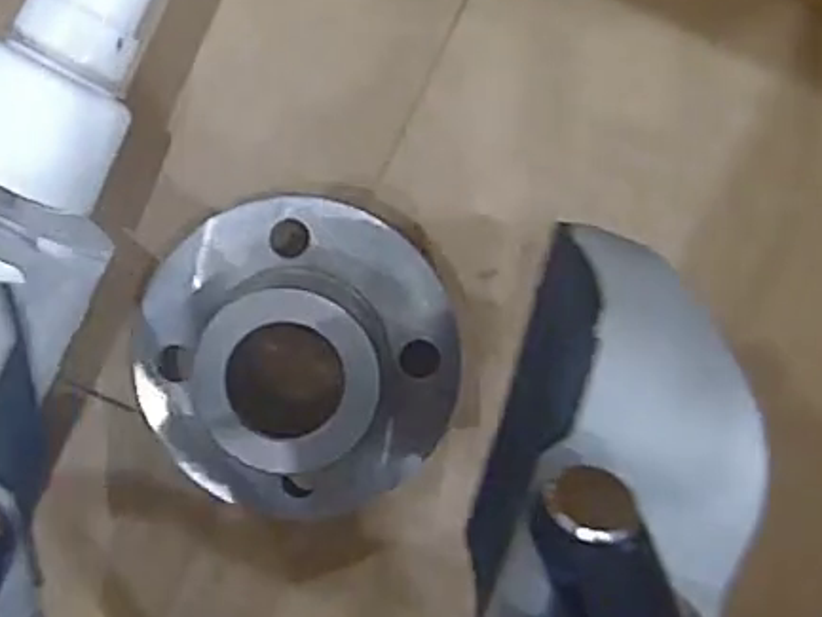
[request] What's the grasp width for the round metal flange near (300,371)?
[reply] 5.4 cm
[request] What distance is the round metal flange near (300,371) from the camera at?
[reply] 15.2 cm
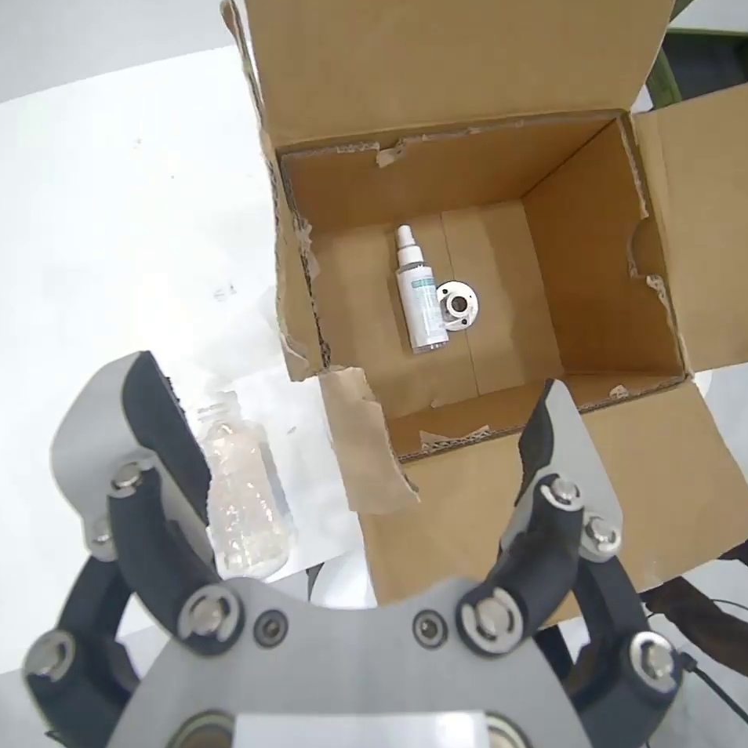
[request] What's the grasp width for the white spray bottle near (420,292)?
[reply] 4.0 cm
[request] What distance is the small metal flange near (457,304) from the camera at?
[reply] 42.0 cm
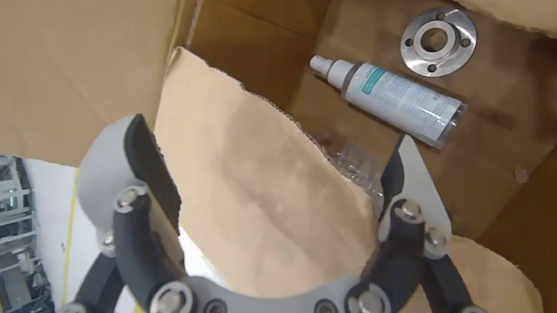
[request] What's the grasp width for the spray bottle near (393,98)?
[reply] 3.9 cm
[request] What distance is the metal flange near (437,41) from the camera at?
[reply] 20.4 cm
